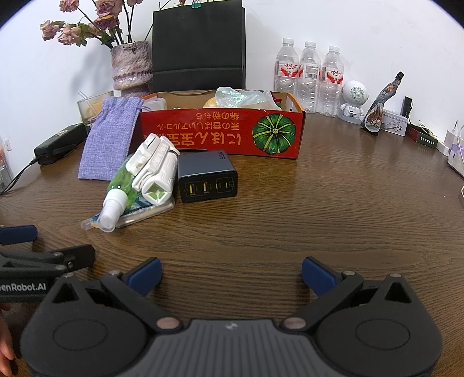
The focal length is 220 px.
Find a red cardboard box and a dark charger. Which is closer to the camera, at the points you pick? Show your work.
Red cardboard box: pixel (239, 131), depth ≈ 28.3 cm
Dark charger: pixel (206, 176), depth ≈ 20.6 cm
Depths: 20.6 < 28.3
Closer: dark charger
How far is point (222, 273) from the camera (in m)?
0.15
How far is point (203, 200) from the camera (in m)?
0.22
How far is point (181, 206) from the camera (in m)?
0.21
